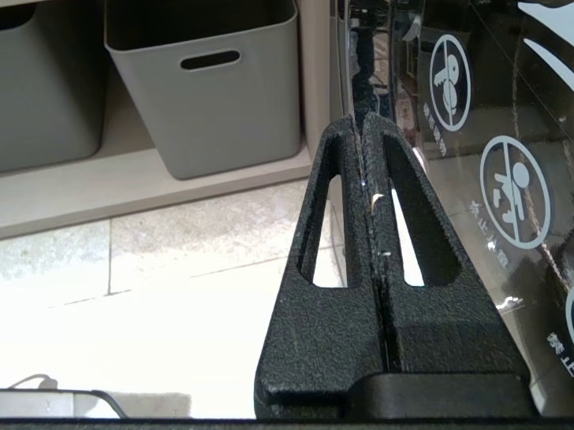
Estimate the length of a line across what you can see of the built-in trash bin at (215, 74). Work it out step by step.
Real span ~ 23.6 cm
Edge pixels: (128, 88), (297, 62)
Apparent span = sqrt((297 - 128)**2 + (88 - 62)**2) = 171 px
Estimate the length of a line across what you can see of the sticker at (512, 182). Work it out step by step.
Real span ~ 5.3 cm
Edge pixels: (503, 136), (527, 249)
Apparent span = sqrt((527 - 503)**2 + (249 - 136)**2) = 116 px
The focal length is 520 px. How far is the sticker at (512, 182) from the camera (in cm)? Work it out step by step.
Depth = focal length * real span / apparent span = 520 * 5.3 / 116 = 23.8 cm
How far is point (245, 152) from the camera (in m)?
0.86
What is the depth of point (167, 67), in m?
0.68
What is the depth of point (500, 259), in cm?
25.3
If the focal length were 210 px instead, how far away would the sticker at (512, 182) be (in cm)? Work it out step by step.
Depth = focal length * real span / apparent span = 210 * 5.3 / 116 = 9.6 cm
